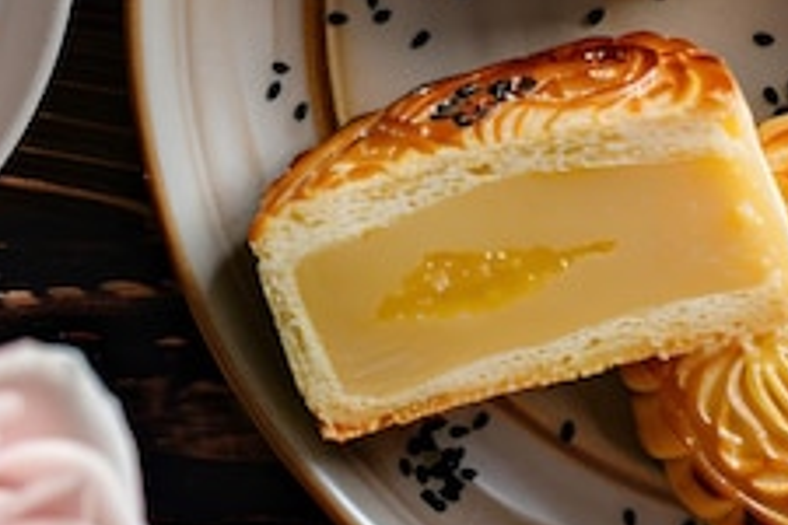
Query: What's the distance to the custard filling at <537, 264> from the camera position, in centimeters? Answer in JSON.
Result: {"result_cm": 58.0}
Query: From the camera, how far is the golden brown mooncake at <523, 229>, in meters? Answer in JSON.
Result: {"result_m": 0.580}
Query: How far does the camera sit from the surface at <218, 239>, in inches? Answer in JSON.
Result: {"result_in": 23.0}
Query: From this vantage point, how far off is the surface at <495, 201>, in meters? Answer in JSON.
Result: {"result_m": 0.578}
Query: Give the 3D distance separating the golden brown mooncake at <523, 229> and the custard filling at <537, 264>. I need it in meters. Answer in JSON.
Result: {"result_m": 0.006}
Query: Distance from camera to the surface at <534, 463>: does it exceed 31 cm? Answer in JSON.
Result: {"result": true}
